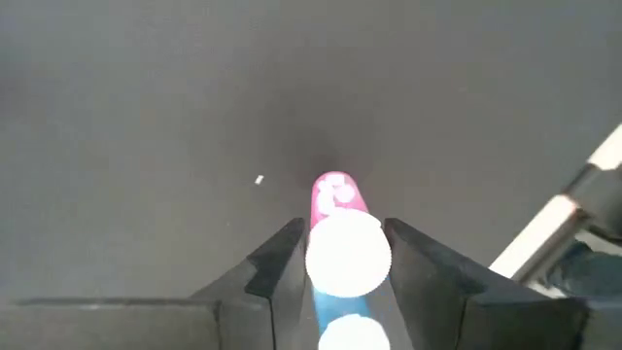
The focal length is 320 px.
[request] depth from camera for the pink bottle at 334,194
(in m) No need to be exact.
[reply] 0.13 metres
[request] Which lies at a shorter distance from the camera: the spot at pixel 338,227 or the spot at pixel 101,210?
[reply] the spot at pixel 338,227
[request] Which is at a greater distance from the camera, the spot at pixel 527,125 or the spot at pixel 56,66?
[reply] the spot at pixel 527,125
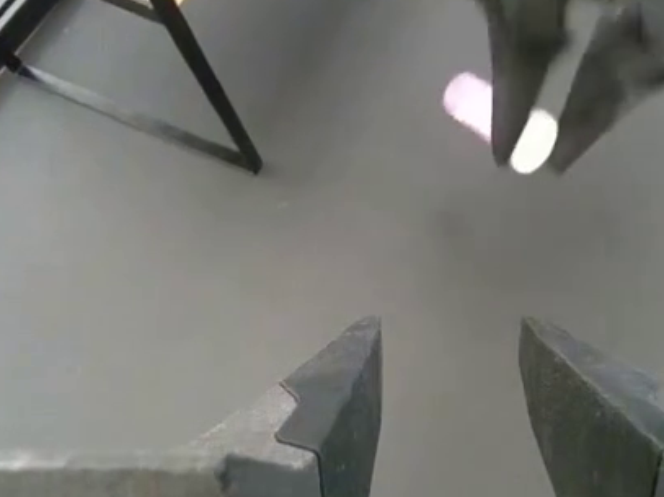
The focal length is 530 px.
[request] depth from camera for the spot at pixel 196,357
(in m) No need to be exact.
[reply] 0.33 metres
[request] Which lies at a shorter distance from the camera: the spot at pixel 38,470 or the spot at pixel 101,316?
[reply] the spot at pixel 38,470
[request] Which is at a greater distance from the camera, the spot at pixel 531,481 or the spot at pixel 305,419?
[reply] the spot at pixel 531,481
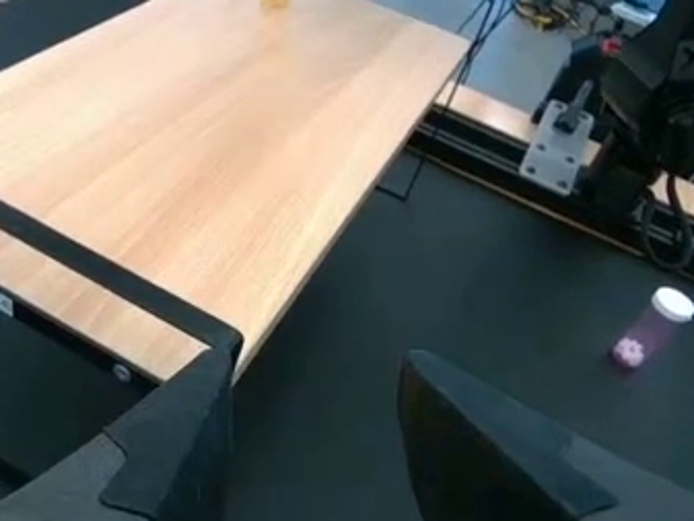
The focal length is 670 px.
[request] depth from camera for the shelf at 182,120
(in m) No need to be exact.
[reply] 0.34 metres
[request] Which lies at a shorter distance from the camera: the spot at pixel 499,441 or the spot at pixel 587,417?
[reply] the spot at pixel 499,441
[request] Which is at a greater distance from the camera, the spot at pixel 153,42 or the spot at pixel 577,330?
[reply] the spot at pixel 577,330
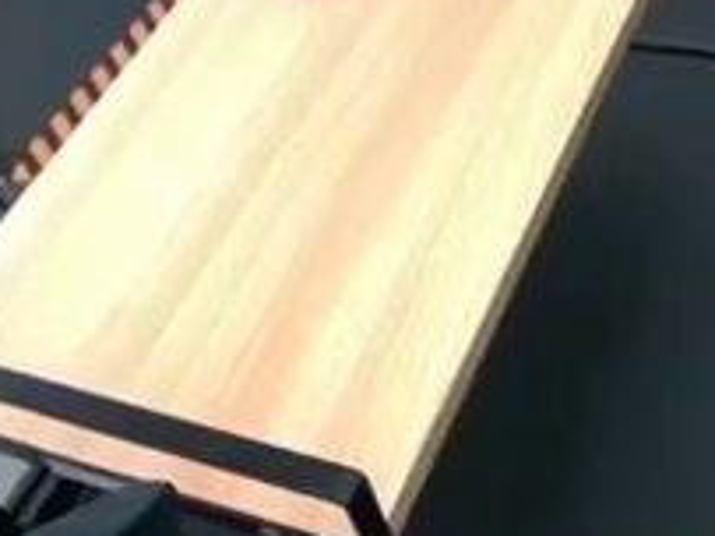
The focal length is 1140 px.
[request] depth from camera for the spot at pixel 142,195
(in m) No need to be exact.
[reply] 0.44 metres
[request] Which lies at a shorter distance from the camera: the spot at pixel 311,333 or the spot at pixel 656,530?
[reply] the spot at pixel 311,333
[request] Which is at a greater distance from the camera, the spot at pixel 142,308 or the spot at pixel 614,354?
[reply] the spot at pixel 614,354
